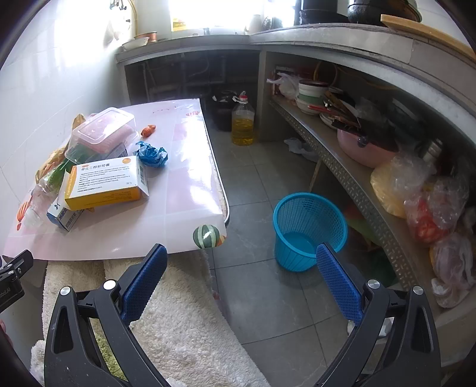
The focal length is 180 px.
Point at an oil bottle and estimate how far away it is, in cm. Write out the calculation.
Pixel: (242, 122)
Edge pixels: (231, 118), (254, 119)
Apparent span = √((254 − 231)² + (119 − 118)²) = 23 px
Physical span ≈ 15.1 cm
Distance from the camera = focal length × physical span ÷ apparent span = 180 × 15.1 ÷ 23 = 118.2 cm
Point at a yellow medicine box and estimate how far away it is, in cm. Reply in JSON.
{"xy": [110, 185], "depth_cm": 18.6}
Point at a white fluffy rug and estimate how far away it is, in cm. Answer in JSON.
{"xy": [167, 327], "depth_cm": 14.0}
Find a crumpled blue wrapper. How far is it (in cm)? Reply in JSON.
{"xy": [152, 153], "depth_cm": 25.2}
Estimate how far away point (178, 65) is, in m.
1.20
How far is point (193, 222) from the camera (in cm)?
20.4
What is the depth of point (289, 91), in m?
0.89
